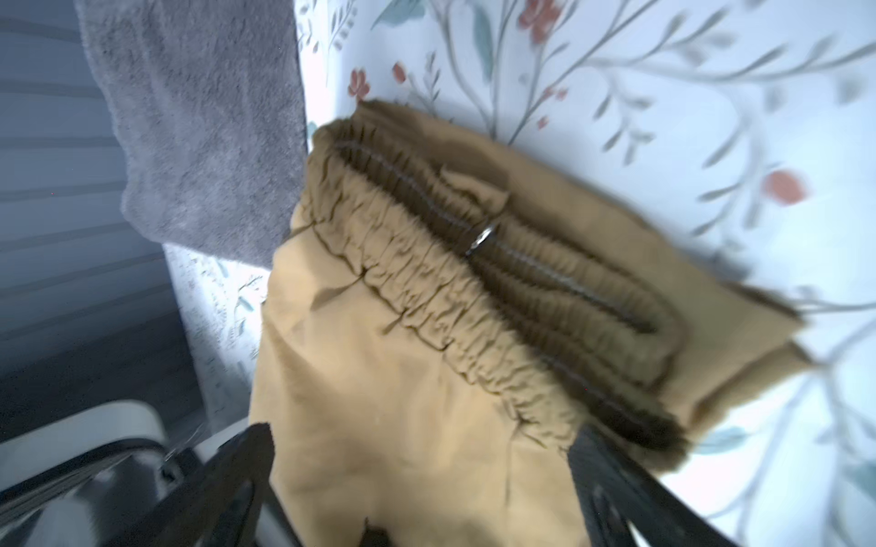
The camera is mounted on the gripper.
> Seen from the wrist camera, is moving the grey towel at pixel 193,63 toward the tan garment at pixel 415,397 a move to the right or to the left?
right
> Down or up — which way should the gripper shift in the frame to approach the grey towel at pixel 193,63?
up
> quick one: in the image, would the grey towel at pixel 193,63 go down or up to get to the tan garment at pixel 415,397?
down
